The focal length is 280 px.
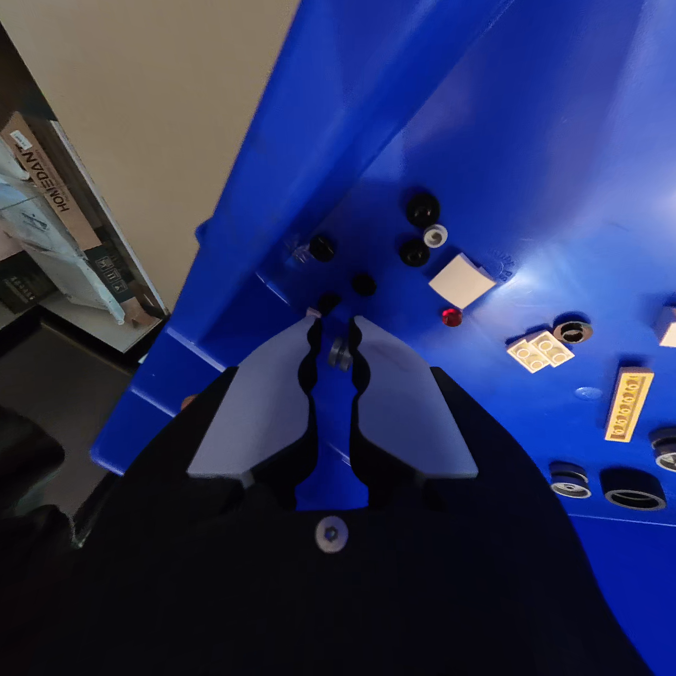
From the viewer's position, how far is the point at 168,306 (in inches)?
8.44

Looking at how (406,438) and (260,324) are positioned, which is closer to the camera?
(406,438)

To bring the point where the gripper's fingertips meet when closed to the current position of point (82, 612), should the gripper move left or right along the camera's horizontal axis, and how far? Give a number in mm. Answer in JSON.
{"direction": "left", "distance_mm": 39}

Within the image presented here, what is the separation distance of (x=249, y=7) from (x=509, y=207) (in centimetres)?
9.4

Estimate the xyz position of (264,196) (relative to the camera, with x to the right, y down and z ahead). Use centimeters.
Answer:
(-1.6, -3.1, 6.2)

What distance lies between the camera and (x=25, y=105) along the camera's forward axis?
22.8 cm

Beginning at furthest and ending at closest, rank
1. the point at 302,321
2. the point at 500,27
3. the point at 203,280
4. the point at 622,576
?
the point at 622,576 > the point at 302,321 > the point at 203,280 > the point at 500,27

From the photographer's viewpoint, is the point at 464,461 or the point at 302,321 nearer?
the point at 464,461

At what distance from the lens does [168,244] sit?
16.5 cm

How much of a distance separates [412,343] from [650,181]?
0.302ft

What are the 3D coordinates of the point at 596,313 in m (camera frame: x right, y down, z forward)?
(0.090, -0.009, 0.099)

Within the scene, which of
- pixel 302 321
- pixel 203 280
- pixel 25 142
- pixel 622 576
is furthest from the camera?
pixel 25 142

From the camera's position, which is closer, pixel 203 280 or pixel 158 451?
pixel 158 451

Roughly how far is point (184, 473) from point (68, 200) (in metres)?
1.979

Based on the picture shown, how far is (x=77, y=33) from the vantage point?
101mm

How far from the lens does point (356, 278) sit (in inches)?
4.89

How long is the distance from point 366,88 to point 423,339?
0.360 feet

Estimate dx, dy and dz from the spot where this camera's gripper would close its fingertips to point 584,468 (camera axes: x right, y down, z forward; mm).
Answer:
(141, 83, 16)

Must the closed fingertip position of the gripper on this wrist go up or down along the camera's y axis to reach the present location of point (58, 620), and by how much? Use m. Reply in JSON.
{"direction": "down", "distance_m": 0.052}

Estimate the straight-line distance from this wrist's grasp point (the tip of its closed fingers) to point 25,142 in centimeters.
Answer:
185.2

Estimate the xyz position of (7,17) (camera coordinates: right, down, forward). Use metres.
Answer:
(-0.123, -0.120, 0.106)

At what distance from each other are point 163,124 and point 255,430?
0.413 ft

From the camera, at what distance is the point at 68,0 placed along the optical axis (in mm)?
94

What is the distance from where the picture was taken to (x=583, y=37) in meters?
0.060

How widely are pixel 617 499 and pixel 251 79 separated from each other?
255 millimetres

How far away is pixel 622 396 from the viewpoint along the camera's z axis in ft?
0.373

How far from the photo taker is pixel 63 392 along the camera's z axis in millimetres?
410
